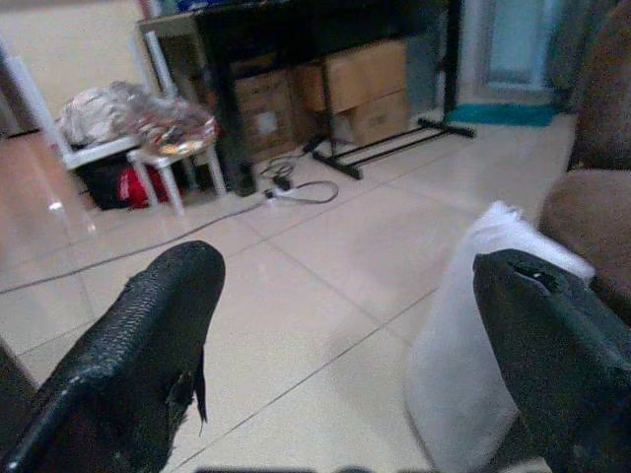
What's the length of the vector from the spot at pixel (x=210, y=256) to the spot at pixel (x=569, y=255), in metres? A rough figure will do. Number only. 0.50
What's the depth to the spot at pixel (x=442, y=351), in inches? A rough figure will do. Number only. 24
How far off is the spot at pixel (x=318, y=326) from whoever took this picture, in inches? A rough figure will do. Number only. 38
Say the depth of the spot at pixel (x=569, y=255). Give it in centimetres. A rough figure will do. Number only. 48
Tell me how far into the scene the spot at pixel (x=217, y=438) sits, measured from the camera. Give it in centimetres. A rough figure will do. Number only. 75
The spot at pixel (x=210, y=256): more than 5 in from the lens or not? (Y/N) N
